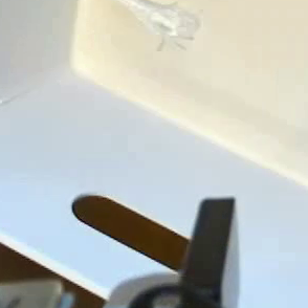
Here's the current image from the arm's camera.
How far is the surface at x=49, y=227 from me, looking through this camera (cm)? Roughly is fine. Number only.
42
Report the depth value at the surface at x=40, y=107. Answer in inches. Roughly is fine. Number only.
20
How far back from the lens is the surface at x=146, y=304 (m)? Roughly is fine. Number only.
0.12
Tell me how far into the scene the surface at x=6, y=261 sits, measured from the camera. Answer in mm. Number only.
484
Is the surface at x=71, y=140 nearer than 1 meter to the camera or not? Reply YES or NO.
YES
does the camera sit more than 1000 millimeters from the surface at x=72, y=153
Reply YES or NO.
NO
